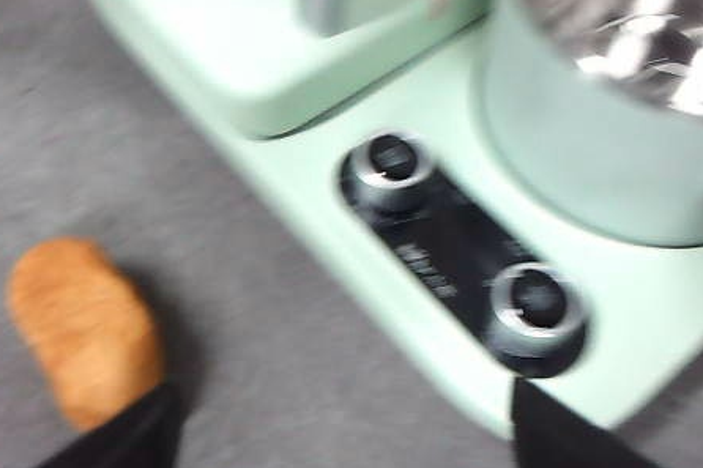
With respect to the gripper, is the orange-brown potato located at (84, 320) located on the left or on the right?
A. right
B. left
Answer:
B
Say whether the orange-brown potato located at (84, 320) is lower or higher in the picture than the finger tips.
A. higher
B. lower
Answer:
A
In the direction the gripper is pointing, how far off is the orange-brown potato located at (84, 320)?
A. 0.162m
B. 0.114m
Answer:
A
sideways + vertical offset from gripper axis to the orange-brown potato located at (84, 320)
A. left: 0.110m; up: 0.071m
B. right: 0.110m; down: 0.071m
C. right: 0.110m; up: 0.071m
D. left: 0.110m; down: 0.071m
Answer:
D
